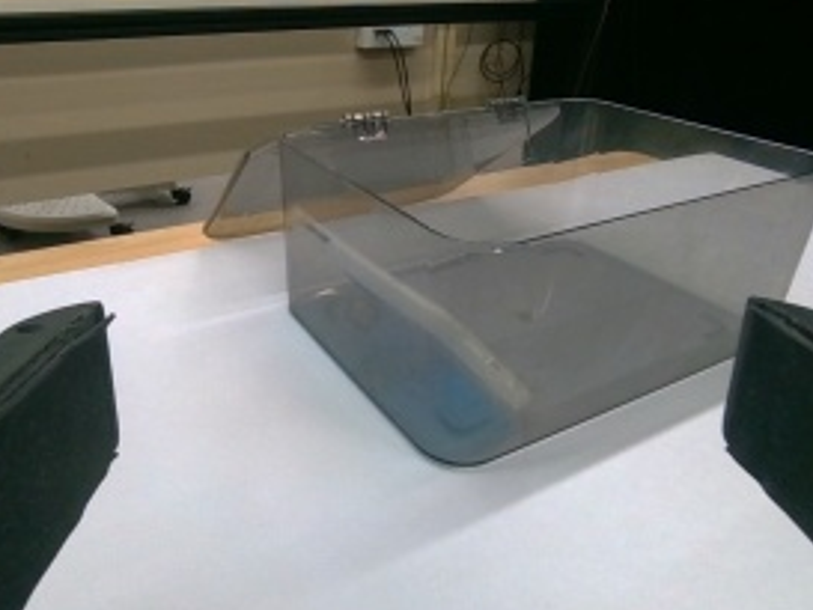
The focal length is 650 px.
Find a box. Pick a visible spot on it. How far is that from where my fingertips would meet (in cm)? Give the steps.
Where the fingertips would meet: at (408, 328), depth: about 11.4 cm
Box: at (537, 245), depth: about 21.7 cm
Forward = object depth - fingertip depth = 21.7 - 11.4 = 10.3 cm
Right of the fingertips: about 5.2 cm
Down from the fingertips: about -2.1 cm
Straight-line distance = sqrt(forward^2 + right^2 + down^2) = sqrt(10.3^2 + 5.2^2 + (-2.1)^2) = 11.7 cm
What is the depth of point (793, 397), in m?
0.082
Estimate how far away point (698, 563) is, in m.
0.216
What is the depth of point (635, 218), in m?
0.236
